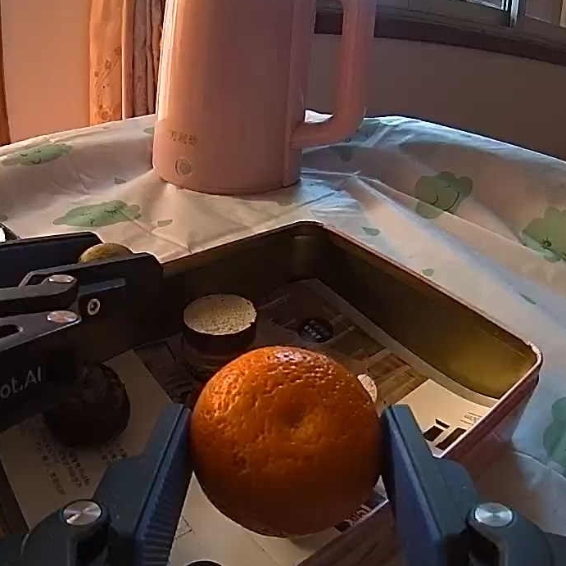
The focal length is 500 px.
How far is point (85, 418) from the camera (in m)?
0.178
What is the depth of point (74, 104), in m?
0.955
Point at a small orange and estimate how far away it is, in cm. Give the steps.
Position in the image: (283, 425)
Edges: (190, 441), (381, 441)
Size in pixels = 381 - 190 = 191 px
Actual size: about 4.2 cm
Depth = focal length * actual size / size in pixels = 500 * 4.2 / 191 = 11.0 cm
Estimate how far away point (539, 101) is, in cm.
163.7
